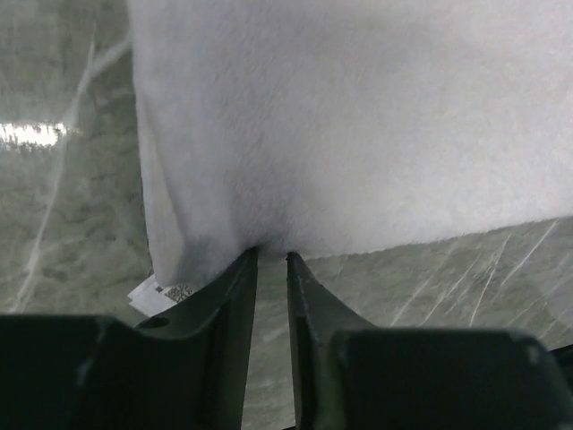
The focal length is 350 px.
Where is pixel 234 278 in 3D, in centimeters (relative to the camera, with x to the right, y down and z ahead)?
(-1.6, 1.9, 10.9)

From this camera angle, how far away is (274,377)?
207 mm

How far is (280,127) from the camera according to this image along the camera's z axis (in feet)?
0.435

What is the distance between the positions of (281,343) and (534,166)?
0.565 ft

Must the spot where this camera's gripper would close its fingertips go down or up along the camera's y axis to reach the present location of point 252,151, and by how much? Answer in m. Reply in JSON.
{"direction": "up", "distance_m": 0.043}

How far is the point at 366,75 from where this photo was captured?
0.443ft

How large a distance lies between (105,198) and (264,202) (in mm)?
59

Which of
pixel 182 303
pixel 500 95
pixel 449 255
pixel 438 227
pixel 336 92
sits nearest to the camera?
pixel 182 303

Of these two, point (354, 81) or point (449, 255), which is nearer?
point (354, 81)

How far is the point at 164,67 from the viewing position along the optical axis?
0.110 m

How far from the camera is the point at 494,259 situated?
236 mm

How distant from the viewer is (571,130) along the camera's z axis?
0.187 m

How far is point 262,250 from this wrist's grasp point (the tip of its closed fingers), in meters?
0.009

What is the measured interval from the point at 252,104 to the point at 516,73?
12.7cm

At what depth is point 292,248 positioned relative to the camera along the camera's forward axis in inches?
6.39

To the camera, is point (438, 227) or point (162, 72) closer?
point (162, 72)

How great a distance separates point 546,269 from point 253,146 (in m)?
0.266

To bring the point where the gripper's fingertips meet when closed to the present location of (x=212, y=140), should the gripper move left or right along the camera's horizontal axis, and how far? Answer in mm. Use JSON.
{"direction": "left", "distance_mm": 20}

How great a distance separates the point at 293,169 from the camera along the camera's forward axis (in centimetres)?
14.3

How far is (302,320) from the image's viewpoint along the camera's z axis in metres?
0.078

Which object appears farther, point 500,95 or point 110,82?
point 500,95

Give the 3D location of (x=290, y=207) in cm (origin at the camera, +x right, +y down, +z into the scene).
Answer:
(0.2, -0.4, 15.1)

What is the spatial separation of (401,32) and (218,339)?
12.6cm

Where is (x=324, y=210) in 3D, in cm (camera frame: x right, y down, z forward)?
(1.8, -0.3, 15.8)

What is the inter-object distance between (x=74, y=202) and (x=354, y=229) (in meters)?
0.118

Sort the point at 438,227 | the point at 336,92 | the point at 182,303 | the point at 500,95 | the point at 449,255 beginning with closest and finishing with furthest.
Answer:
the point at 182,303
the point at 336,92
the point at 500,95
the point at 438,227
the point at 449,255

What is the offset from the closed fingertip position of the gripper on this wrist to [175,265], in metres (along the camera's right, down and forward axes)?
(-0.039, 0.002, -0.004)
